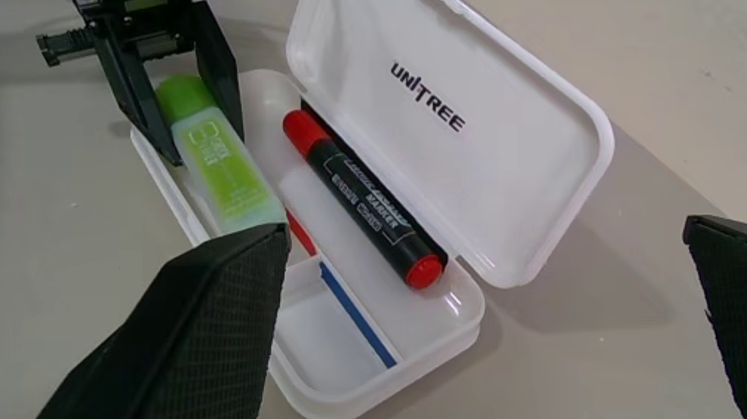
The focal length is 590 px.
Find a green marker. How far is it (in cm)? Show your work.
Location: (228, 179)
Opposite edges: (188, 171), (240, 142)
Span in pixels = √((240 - 188)² + (171 - 142)²) = 60 px
True span ≈ 2.7 cm
Distance = focal length · true span / span in pixels = 590 · 2.7 / 60 = 26.6 cm
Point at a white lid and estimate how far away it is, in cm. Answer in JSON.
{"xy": [477, 136], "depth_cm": 26.5}
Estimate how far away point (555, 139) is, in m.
0.237
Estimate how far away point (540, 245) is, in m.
0.247
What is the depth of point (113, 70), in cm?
27.2
